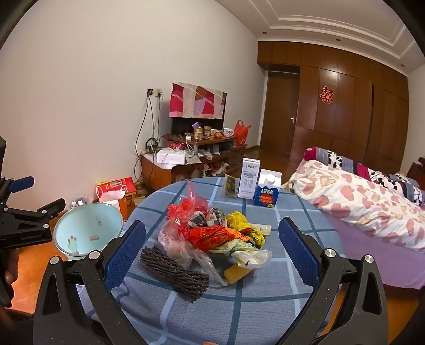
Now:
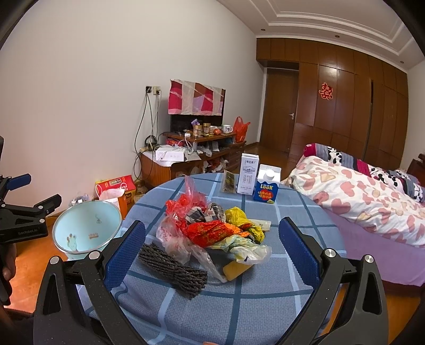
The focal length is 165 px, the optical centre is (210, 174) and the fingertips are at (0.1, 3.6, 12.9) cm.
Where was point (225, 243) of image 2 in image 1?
[227, 247]
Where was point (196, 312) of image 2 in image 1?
[197, 314]
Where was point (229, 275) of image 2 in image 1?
[230, 278]
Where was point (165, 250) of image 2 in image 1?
[167, 254]
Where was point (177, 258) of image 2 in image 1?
[179, 262]
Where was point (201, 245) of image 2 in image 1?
[203, 249]
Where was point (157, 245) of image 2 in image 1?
[159, 248]
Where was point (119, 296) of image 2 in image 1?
[120, 298]
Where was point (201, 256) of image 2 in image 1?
[203, 260]
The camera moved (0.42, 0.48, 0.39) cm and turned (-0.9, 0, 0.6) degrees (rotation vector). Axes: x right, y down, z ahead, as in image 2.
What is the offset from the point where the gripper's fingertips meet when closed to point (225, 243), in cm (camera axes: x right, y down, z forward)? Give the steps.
Match in image 1: (227, 247)
Lens distortion: small
Without the rotation = (227, 247) rotated by (0.9, 0, -0.6) degrees = (228, 244)
Disparity in x = 228 - 225 = 3 px, too small to triangulate
Depth ≈ 26.4 cm
Right of the camera ≈ 2.7 cm
Down from the camera ≈ 11.9 cm
From the fingertips = (right, down, depth) - fingertips = (2.7, 11.9, 26.4) - (0.1, 3.6, 12.9) = (2.6, 8.3, 13.5) cm
Would the fingertips close on that exact spot? no
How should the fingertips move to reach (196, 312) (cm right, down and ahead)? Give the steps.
Match in image 1: (197, 314)
Lens distortion: too large to triangulate
Depth ≈ 18.1 cm
Right of the camera ≈ -2.0 cm
Down from the camera ≈ 20.7 cm
From the fingertips = (right, down, depth) - fingertips = (-2.0, 20.7, 18.1) - (0.1, 3.6, 12.9) = (-2.1, 17.1, 5.2) cm
Would the fingertips close on that exact spot? no
